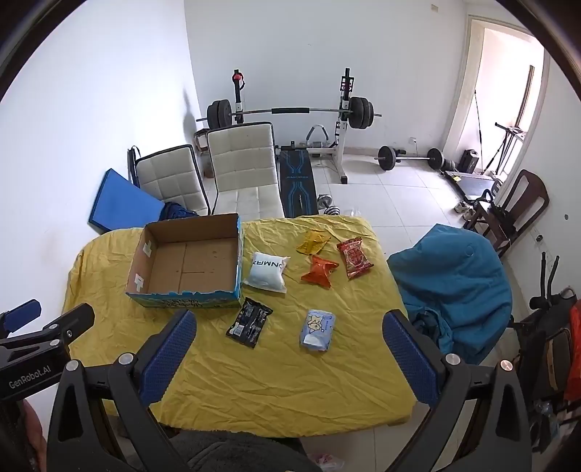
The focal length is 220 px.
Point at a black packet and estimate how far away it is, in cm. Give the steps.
Position in the image: (249, 322)
Edge pixels: (236, 316), (262, 329)
Size in the image = √((262 - 236)² + (329 - 316)²) = 29 px
Actual size ≈ 7.7 cm
Depth = focal length × actual size / size in the image = 220 × 7.7 / 29 = 58.4 cm
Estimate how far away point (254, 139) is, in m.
1.183
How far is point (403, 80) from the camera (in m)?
1.640
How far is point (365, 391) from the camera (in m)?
0.446
